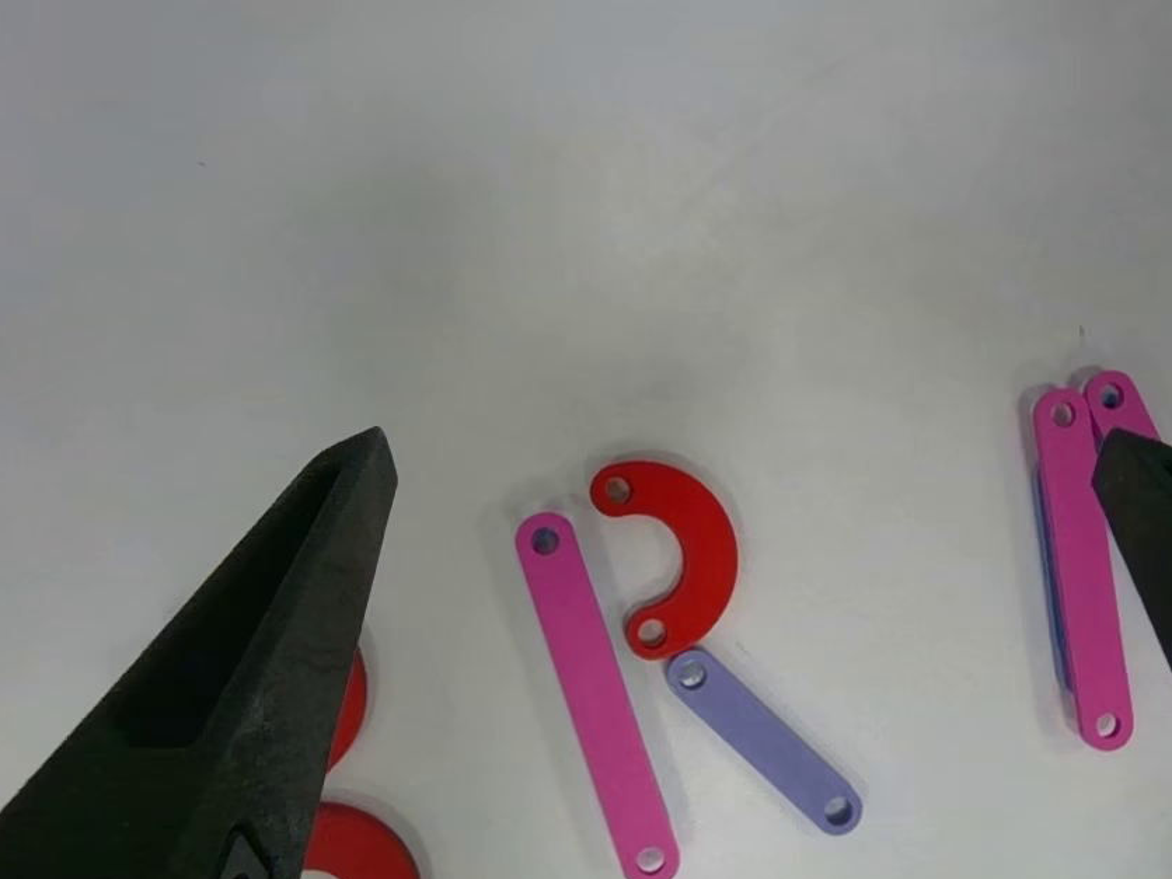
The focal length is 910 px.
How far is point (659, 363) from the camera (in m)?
0.319
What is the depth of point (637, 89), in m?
0.322
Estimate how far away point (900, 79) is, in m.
0.331
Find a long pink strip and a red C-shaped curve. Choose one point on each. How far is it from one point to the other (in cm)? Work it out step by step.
Long pink strip: at (1060, 415), depth ≈ 32.6 cm
Red C-shaped curve: at (637, 488), depth ≈ 31.4 cm
Difference in the image plane ≈ 15.5 cm
Depth difference = 32.6 - 31.4 = 1.2 cm
Straight-line distance = sqrt(difference in the image plane^2 + depth difference^2) = sqrt(15.5^2 + 1.2^2) = 15.5 cm
